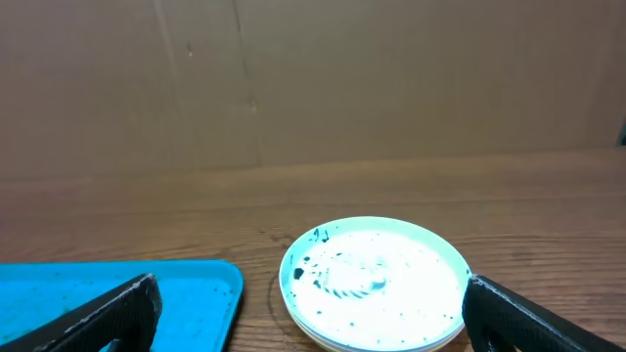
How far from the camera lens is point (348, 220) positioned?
1.304 ft

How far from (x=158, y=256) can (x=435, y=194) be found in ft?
1.323

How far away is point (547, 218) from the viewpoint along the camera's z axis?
1.321ft

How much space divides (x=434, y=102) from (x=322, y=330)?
451 millimetres

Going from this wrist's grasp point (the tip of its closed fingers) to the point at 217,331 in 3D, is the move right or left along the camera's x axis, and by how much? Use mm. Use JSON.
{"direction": "left", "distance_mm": 87}

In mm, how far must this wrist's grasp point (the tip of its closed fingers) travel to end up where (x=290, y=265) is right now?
258

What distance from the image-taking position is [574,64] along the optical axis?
51.7 cm

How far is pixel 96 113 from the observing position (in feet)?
2.073

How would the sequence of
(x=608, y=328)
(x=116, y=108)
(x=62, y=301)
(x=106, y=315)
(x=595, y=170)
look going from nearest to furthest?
(x=106, y=315)
(x=608, y=328)
(x=62, y=301)
(x=595, y=170)
(x=116, y=108)

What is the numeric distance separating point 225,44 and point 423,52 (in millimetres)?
339

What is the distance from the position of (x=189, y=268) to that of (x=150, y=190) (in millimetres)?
295

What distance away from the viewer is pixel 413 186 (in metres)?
0.511

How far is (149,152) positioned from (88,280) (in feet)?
1.095

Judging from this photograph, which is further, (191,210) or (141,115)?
(141,115)

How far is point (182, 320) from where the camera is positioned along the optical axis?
313 millimetres

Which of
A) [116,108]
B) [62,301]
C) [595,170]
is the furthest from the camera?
[116,108]

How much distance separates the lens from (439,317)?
0.912ft

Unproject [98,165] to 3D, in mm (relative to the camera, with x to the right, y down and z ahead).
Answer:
(-460, -20, 683)

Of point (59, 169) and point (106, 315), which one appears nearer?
point (106, 315)

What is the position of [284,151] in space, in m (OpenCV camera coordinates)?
(-0.052, -0.047, 0.631)

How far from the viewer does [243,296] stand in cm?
33.9

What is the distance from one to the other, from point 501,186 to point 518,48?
0.233 metres

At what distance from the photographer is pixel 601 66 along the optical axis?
0.516m

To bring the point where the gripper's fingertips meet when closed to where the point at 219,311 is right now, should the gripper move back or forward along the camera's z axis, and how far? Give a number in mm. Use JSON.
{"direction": "forward", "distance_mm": 224}

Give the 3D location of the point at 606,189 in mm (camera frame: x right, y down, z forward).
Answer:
(422, 20, 447)

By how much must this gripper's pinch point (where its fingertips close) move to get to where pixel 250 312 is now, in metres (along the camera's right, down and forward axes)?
(-0.060, 0.104, 0.224)

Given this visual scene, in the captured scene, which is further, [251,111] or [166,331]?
[251,111]
